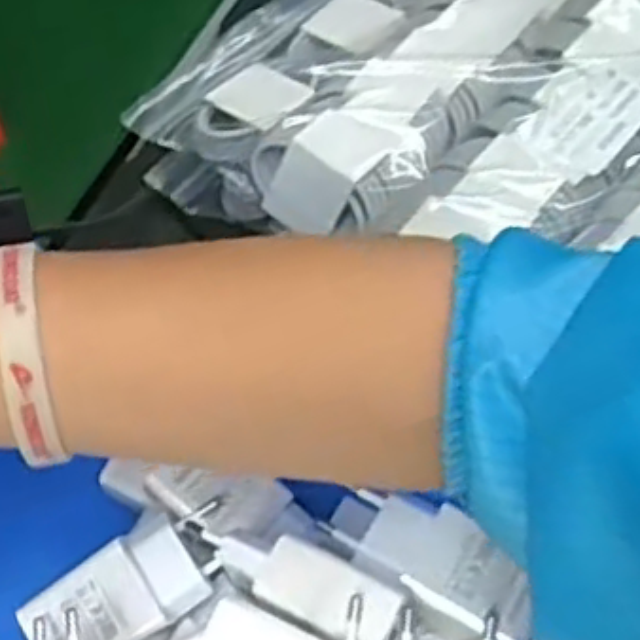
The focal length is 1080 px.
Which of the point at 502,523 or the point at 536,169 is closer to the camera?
the point at 502,523

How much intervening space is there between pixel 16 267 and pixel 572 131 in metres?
0.256

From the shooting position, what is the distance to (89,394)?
12.70 inches

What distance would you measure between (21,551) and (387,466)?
0.626ft

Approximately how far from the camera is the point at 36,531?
0.444 m

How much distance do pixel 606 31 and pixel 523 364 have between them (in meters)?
0.243

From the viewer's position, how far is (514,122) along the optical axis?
464 millimetres

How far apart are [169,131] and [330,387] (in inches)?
8.14

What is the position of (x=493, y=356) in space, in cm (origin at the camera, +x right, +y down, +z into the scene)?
(4.6, 1.0, 29.4)

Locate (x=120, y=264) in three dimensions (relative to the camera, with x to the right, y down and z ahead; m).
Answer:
(-0.061, -0.017, 0.326)

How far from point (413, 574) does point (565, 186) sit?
18.0cm

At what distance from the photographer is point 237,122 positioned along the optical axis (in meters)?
0.481

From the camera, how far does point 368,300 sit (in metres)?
0.315

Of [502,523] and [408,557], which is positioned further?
[408,557]

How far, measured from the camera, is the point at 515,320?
29.8cm

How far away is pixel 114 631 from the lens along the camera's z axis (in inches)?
15.20

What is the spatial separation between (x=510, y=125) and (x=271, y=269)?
180 mm

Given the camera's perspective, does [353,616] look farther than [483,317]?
Yes

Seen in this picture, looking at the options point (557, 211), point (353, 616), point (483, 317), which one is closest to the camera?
point (483, 317)

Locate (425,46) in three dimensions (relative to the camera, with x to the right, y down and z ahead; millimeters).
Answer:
(48, -127, 500)

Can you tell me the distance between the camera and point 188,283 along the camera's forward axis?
0.326 metres

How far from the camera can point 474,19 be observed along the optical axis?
0.507m

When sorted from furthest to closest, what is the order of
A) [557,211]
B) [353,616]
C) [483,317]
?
[557,211], [353,616], [483,317]
